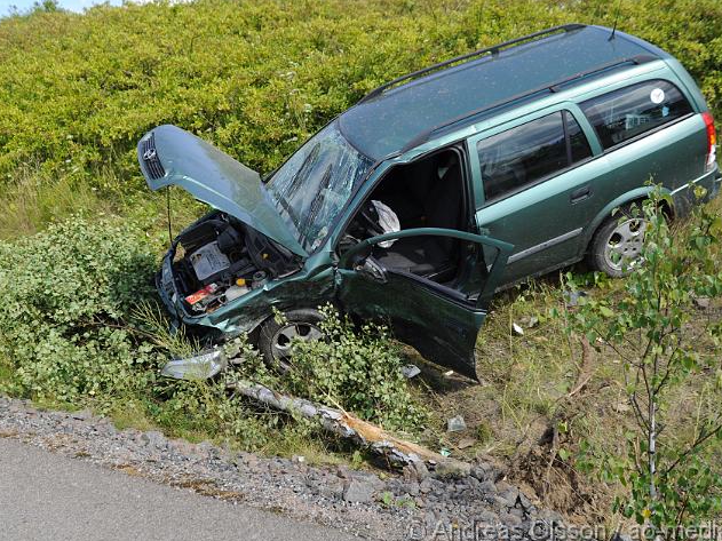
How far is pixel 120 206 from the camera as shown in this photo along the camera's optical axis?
8.97 meters

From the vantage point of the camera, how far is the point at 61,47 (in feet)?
41.7

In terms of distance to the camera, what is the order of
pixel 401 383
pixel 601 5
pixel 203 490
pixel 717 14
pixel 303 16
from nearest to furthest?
pixel 203 490
pixel 401 383
pixel 717 14
pixel 601 5
pixel 303 16

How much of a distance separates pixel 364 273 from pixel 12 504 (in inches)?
110

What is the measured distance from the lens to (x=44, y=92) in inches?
421

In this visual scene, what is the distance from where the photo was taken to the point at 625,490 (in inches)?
180

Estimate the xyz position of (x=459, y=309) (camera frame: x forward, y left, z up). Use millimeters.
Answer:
(5097, -695, -275)

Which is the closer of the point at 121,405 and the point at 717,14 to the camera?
the point at 121,405

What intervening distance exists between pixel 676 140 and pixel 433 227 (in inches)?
83.5

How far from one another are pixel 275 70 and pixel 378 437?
662 centimetres

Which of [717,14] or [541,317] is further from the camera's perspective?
[717,14]

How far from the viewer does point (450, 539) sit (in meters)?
4.06

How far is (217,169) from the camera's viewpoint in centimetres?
600

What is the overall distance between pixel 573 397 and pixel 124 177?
650cm

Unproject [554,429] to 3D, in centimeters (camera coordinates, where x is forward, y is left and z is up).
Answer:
(490, -131, -108)

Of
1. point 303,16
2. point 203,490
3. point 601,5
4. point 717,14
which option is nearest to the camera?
point 203,490

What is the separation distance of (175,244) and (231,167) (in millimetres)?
865

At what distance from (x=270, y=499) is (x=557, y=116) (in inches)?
144

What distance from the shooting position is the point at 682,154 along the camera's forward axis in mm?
6067

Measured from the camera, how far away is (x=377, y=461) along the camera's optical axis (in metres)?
5.09

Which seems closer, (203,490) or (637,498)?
(637,498)

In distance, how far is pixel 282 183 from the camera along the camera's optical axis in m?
6.41

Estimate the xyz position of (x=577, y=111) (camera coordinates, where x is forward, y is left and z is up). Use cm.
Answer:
(580, -173, 128)
